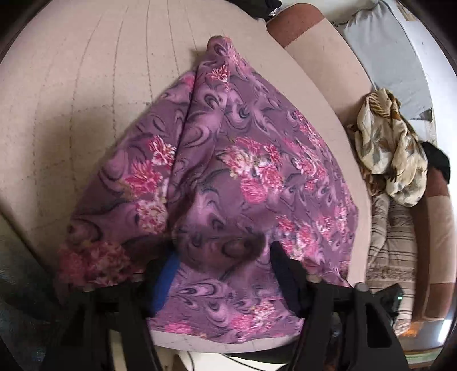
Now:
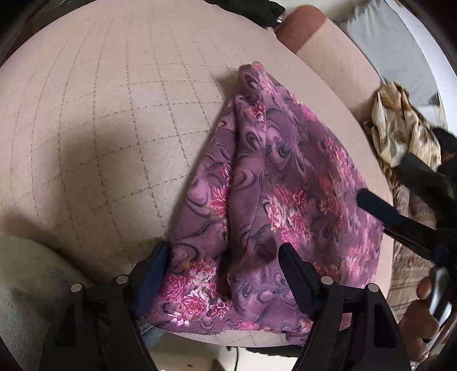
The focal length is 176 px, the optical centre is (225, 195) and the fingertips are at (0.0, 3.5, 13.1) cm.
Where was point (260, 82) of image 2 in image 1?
[227, 51]
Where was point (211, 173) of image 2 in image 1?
[134, 145]
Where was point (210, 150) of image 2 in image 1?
[141, 120]
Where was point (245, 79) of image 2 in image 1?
[213, 47]
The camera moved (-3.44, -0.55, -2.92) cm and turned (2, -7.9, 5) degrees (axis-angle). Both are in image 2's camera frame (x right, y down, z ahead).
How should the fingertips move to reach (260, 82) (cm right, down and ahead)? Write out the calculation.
Match in image 1: (227, 51)
Lens distortion: too large to triangulate
Estimated depth: about 14.5 cm
Right of the camera: about 3.4 cm
Down from the camera: about -11.1 cm
Offset = (right, down, depth) - fingertips = (3.4, -11.1, 14.5) - (0.0, 3.5, 13.1) = (3.4, -14.6, 1.4) cm
Between the fingers? no
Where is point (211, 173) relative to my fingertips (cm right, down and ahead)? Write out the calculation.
Match in image 1: (134, 145)
Lens distortion: too large to triangulate
Estimated depth: about 12.3 cm
Right of the camera = (x - centre x) * depth / focal length = (211 - 225) * 12.3 / 176 = -1.0 cm
Down from the camera = (y - centre y) * depth / focal length = (173 - 195) * 12.3 / 176 = -1.5 cm
Offset = (right, down, depth) - fingertips = (-1.0, -1.5, 12.3) - (0.0, 3.5, 13.1) = (-1.0, -5.0, -0.8) cm
Between the fingers? no
